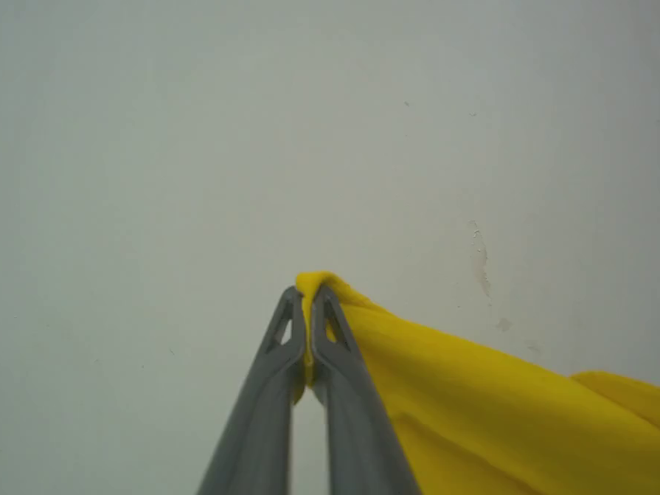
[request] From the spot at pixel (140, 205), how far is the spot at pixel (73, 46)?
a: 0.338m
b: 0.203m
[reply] b
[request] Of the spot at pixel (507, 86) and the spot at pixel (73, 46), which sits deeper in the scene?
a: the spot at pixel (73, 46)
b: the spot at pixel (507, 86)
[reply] b
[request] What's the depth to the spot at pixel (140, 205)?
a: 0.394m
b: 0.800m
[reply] a
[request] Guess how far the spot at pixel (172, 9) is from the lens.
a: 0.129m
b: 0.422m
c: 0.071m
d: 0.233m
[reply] b
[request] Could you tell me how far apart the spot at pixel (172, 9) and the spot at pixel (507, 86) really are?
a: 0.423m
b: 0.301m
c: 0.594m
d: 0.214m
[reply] a
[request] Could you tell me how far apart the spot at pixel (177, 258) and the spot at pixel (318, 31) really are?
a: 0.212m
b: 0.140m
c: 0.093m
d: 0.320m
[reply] d
